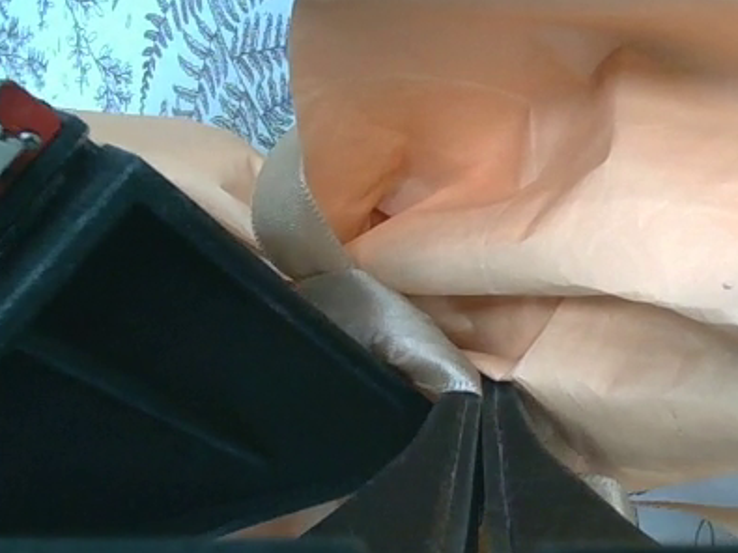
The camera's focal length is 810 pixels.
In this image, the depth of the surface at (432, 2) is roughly 11.0 centimetres.
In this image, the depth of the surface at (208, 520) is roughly 13.0 centimetres.
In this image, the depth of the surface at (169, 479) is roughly 12.4 centimetres.
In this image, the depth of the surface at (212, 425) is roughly 12.5 centimetres.
